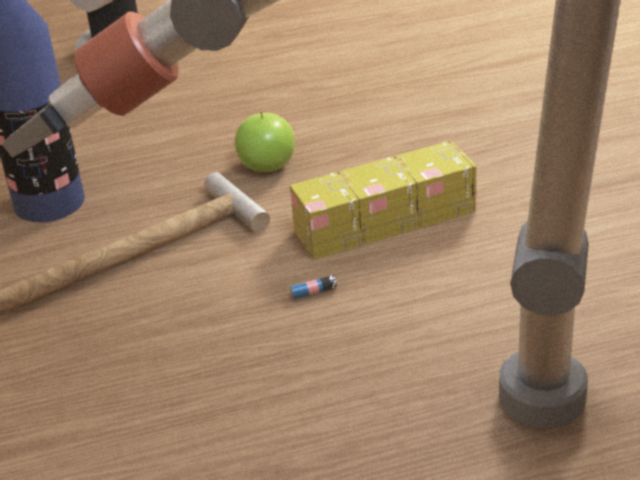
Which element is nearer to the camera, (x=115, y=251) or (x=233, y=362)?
(x=233, y=362)

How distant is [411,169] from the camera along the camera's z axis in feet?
4.56

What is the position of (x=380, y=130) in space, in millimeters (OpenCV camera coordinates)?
(80, -144, 1592)

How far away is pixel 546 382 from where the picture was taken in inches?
44.10

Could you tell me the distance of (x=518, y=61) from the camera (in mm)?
1721

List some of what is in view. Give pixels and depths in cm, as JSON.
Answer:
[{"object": "battery", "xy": [313, 287], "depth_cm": 131.3}]

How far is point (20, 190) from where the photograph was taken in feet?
4.75

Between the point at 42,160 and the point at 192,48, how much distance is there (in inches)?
16.54

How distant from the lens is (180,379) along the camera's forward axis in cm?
122.4

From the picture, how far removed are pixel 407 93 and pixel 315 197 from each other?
368 millimetres

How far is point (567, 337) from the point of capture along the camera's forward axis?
109.7cm

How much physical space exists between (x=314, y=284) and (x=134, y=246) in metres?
0.22

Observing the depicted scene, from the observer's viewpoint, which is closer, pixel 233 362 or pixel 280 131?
pixel 233 362

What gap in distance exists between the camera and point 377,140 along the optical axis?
157.2cm

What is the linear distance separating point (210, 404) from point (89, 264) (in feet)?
0.86

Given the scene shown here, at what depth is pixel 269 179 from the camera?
1513 millimetres

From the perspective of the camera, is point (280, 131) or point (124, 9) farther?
point (124, 9)

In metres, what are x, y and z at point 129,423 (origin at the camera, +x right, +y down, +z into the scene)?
(-0.186, 0.179, 1.177)
